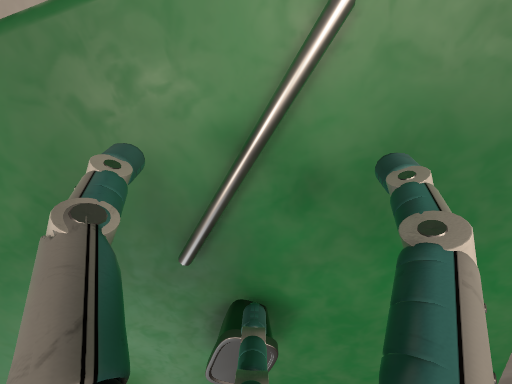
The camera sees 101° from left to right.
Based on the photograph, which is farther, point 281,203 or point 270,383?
point 270,383

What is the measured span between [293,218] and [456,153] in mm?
151

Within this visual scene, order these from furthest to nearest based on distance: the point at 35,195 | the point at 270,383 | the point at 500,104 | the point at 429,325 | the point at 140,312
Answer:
the point at 270,383
the point at 140,312
the point at 35,195
the point at 500,104
the point at 429,325

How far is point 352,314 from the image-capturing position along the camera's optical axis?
27.4 cm

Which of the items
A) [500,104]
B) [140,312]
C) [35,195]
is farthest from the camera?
[140,312]

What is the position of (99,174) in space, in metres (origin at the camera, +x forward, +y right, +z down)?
(0.083, -0.062, -0.007)

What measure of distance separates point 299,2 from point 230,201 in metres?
0.16

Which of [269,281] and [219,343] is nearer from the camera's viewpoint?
[219,343]

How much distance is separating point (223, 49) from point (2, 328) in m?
0.49

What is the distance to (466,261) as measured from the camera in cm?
5.5

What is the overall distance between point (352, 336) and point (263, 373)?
0.803ft

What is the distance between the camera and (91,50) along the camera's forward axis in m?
0.16

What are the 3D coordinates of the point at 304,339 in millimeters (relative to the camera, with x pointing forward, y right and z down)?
(300, 69, 210)

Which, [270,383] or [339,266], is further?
[270,383]

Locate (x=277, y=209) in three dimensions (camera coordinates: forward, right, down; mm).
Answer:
(211, 22, 18)

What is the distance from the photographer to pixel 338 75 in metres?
0.16

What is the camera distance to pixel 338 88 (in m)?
0.16

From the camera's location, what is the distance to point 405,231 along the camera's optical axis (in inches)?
2.68

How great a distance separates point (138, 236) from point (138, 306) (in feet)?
0.39

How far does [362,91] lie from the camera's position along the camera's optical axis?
0.536 feet

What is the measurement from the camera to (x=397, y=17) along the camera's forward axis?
0.470ft

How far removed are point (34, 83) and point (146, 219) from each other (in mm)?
142

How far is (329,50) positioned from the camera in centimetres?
15.3
